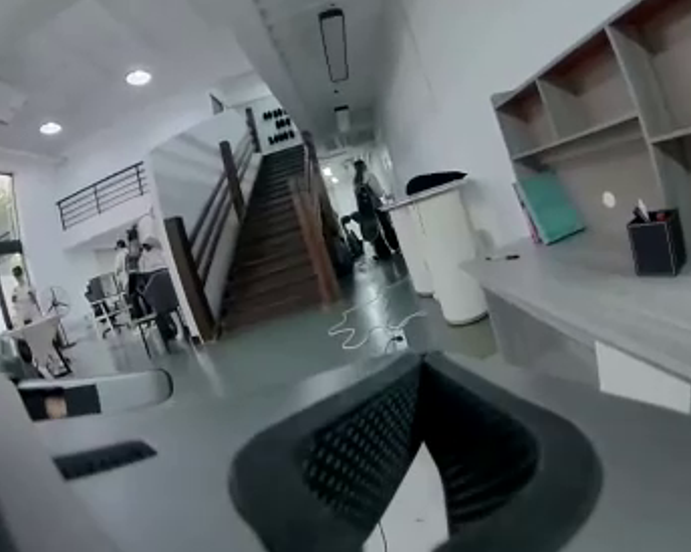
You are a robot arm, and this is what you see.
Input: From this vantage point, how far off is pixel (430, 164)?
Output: The camera sees pixel (430, 164) at a depth of 2.5 m.
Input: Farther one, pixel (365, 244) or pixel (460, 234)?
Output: Between pixel (365, 244) and pixel (460, 234), the greater distance from the camera belongs to pixel (365, 244).
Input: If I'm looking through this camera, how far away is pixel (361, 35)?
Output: Pixel (361, 35) has a depth from the camera of 2.6 m.
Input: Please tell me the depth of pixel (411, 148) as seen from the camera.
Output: The camera sees pixel (411, 148) at a depth of 3.0 m.
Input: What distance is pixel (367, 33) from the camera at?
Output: In camera coordinates, pixel (367, 33) has a depth of 2.6 m.
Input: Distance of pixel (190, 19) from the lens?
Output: The distance from the camera to pixel (190, 19) is 2.5 m.
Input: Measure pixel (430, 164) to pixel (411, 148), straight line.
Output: The distance from pixel (430, 164) to pixel (411, 148) is 0.5 m.
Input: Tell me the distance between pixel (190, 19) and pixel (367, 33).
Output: Between pixel (190, 19) and pixel (367, 33), the distance is 2.0 m.
